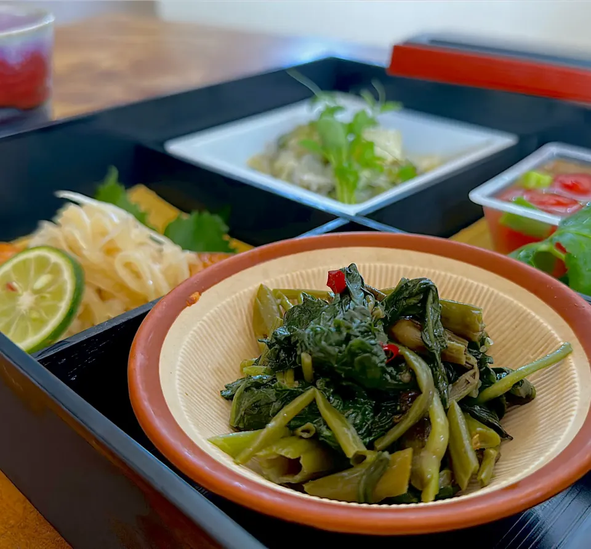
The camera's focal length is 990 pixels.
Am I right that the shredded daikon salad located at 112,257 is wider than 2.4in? nope
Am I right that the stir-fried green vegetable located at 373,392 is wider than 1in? yep
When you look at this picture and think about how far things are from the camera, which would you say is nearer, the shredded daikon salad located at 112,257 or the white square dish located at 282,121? shredded daikon salad
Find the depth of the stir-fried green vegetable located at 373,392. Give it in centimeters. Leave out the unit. 22.4
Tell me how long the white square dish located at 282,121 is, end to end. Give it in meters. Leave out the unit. 0.146
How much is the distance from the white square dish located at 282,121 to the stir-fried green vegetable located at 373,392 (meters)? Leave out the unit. 0.228
